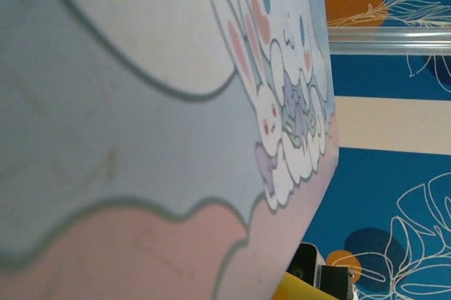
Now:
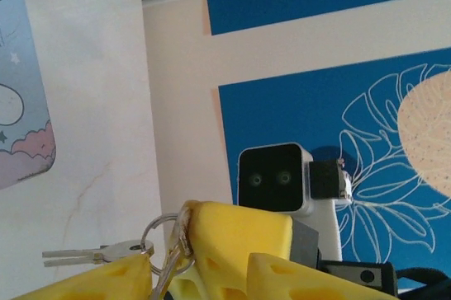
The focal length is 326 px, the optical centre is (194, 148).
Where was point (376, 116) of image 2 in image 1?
[432, 210]
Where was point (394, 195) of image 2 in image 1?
[441, 299]
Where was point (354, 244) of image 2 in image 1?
out of view
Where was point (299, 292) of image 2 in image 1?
on the gripper
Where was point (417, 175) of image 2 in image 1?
out of view
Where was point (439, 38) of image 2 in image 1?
out of view
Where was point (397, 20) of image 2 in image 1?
out of view
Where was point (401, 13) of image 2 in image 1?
out of view
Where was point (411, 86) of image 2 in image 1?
out of view
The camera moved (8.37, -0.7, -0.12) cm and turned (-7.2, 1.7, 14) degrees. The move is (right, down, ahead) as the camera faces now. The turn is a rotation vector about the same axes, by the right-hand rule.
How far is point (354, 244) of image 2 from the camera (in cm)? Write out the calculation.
In image 1: out of view, so can't triangulate
Depth by eye ≈ 58.1 cm
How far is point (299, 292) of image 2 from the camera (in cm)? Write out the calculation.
In image 1: it moves with the camera, so can't triangulate
Depth by eye ≈ 7.1 cm
